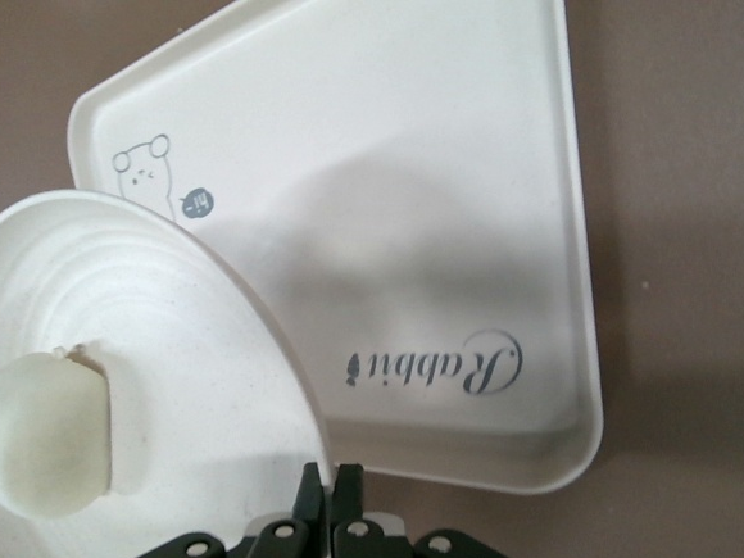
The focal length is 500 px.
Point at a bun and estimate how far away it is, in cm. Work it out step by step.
Pixel: (37, 434)
Opposite edges: (34, 354), (39, 518)
Apparent size = sqrt((39 - 34)^2 + (518 - 354)^2) = 164 px
Actual size: about 6.2 cm
Depth = focal length * actual size / apparent size = 500 * 6.2 / 164 = 18.9 cm
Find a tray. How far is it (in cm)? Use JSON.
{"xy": [414, 205], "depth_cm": 20.9}
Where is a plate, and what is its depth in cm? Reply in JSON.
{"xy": [172, 385], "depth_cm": 18.7}
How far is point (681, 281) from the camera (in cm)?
16.4
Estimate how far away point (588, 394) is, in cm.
18.3
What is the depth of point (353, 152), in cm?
22.0
